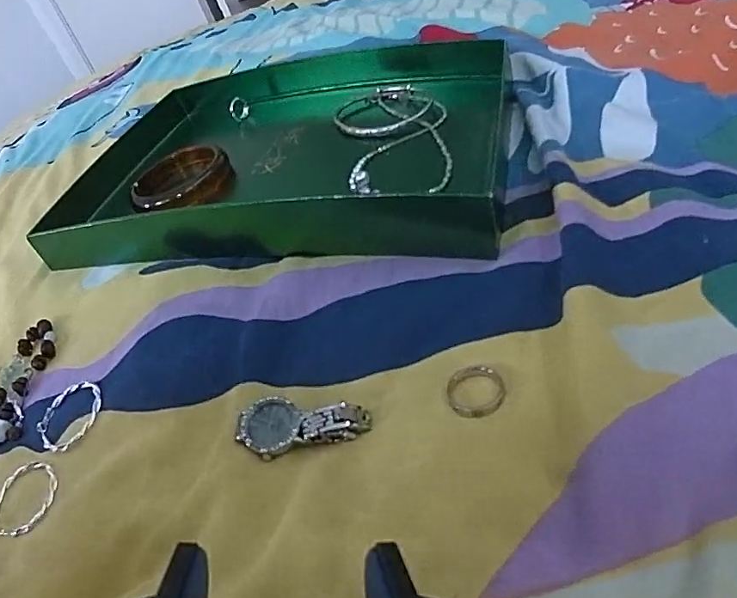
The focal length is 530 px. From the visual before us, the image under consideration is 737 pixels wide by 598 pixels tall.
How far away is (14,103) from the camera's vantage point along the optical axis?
1885 millimetres

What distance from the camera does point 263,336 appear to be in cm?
22.4

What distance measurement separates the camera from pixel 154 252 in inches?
11.39

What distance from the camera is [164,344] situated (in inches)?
8.97

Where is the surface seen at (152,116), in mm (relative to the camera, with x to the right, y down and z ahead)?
(-183, -173, 428)

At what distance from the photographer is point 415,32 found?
0.464m

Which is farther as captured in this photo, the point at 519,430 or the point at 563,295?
the point at 563,295

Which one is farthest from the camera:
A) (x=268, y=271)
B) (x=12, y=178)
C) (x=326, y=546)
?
(x=12, y=178)

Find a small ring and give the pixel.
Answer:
(475,390)

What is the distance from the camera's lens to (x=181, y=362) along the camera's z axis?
0.722 ft

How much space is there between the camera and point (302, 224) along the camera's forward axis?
24.8 centimetres

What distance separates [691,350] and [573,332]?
46 millimetres

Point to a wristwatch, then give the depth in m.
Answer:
(298, 427), 0.187 m

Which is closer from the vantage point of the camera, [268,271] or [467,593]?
[467,593]

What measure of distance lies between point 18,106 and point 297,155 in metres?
2.312

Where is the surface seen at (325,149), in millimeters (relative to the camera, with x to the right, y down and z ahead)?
(-25, -100, 338)

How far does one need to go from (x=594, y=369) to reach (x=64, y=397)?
9.33 inches

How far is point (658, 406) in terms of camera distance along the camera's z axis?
0.503 feet

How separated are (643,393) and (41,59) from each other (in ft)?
9.077
